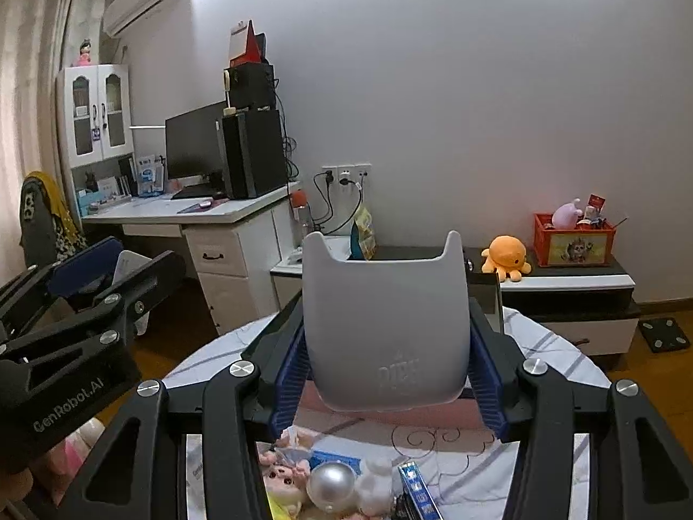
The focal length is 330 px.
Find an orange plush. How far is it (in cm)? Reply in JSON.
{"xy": [508, 255], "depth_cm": 114.2}
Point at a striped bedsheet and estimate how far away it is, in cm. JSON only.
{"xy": [474, 490], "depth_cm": 19.9}
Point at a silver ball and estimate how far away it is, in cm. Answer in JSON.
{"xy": [332, 485], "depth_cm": 18.8}
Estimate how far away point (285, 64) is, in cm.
143.4
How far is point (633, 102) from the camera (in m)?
1.087
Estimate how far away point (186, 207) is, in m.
1.285
